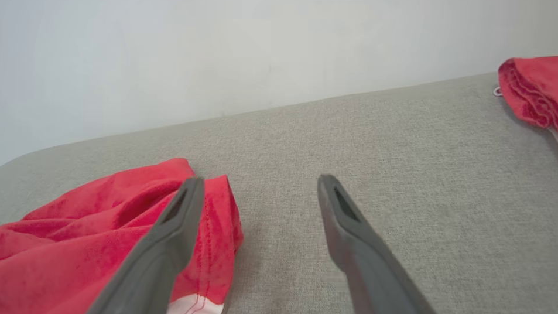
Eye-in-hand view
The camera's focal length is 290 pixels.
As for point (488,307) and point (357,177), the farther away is point (357,177).
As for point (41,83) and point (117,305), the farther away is point (41,83).
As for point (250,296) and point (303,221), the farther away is point (303,221).
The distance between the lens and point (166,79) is 59.3 cm.
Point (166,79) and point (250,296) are 52.8 cm apart.
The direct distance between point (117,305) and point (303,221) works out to 16.7 cm.
